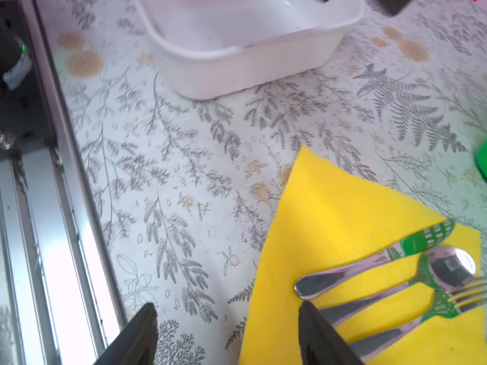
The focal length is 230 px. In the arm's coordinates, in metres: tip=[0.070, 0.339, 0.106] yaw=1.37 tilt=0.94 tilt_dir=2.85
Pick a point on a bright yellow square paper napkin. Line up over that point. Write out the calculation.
Bright yellow square paper napkin: pixel (340, 217)
Where the gripper would land: (210, 313)
Gap right in the image ≈ 0.122 m
Gap up in the image ≈ 0.075 m
Image right, in the arm's axes = (cos(yaw), sin(yaw)) = (cos(1.37), sin(1.37)) = (0.199, 0.980)
Image up, in the arm's axes = (-sin(yaw), cos(yaw)) = (-0.980, 0.199)
Move = gap right * image right + gap up * image up = 0.122 * (0.199, 0.980) + 0.075 * (-0.980, 0.199) = (-0.049, 0.134) m
Goal = tip + move = (0.070, 0.339) + (-0.049, 0.134) = (0.021, 0.473) m
Length of the move = sqrt((-0.049)^2 + 0.134^2) = 0.143 m
Lined up to begin with (within 0.02 m)? 0.143 >= 0.02, so no
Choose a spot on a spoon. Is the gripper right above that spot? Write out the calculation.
Spoon: pixel (445, 265)
Where the gripper would land: (210, 313)
Gap right in the image ≈ 0.201 m
Gap up in the image ≈ 0.032 m
Image right, in the arm's axes = (cos(yaw), sin(yaw)) = (cos(1.37), sin(1.37)) = (0.199, 0.980)
Image up, in the arm's axes = (-sin(yaw), cos(yaw)) = (-0.980, 0.199)
Move = gap right * image right + gap up * image up = 0.201 * (0.199, 0.980) + 0.032 * (-0.980, 0.199) = (0.009, 0.203) m
Goal = tip + move = (0.070, 0.339) + (0.009, 0.203) = (0.079, 0.542) m
Length of the move = sqrt(0.009^2 + 0.203^2) = 0.203 m
Lined up (within 0.02 m)? 0.203 >= 0.02, so no
